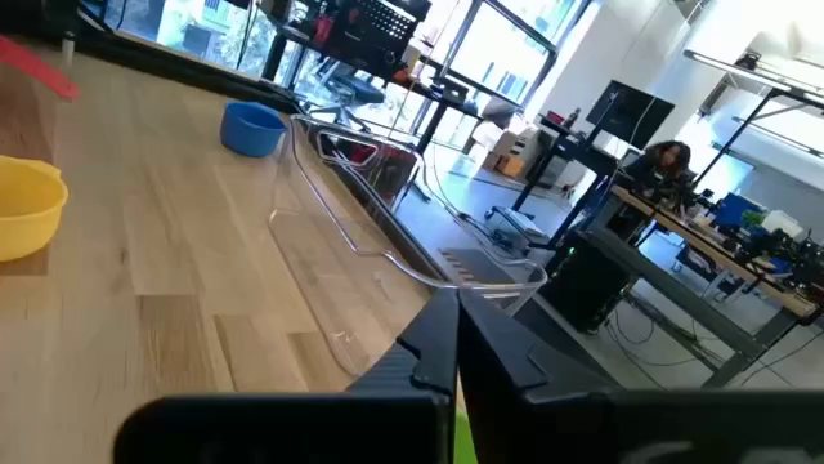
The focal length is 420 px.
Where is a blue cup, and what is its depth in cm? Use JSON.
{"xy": [252, 128], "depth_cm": 50.8}
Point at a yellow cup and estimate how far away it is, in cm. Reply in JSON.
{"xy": [32, 187], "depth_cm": 27.2}
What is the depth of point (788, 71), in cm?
360.4
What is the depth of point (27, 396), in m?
0.200
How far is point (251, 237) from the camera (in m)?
0.392
